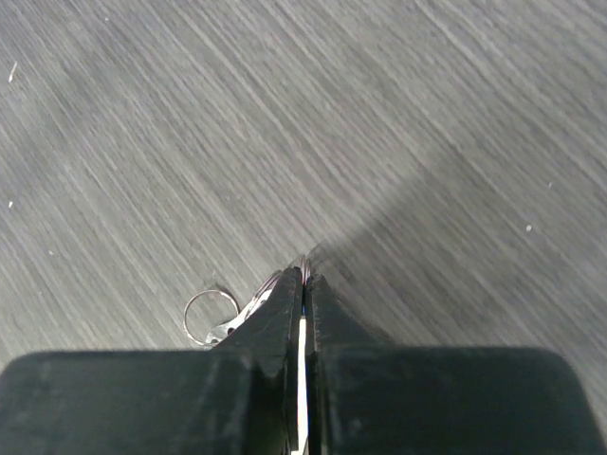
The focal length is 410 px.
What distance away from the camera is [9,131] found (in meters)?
0.212

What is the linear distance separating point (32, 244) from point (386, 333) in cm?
18.0

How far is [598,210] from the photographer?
0.419 feet

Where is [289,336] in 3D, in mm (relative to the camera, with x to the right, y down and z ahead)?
(-3, 23, 87)

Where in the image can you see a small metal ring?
[208, 316]

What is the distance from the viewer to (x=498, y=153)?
13.7cm

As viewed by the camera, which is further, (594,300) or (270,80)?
(270,80)

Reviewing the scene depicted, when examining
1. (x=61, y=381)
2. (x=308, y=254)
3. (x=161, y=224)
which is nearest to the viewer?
(x=61, y=381)

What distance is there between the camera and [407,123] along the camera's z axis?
14.7 centimetres

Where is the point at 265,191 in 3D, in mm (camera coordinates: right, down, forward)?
(-15, -15, 166)

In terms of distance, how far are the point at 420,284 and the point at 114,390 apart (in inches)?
5.03

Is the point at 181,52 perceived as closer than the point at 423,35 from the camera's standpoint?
No

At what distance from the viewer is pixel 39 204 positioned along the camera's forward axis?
0.679ft

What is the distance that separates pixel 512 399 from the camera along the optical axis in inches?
1.25

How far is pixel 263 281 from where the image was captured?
0.549 ft

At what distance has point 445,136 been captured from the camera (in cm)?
14.3

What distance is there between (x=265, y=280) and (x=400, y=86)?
9.0cm

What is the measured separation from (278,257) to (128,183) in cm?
8.0
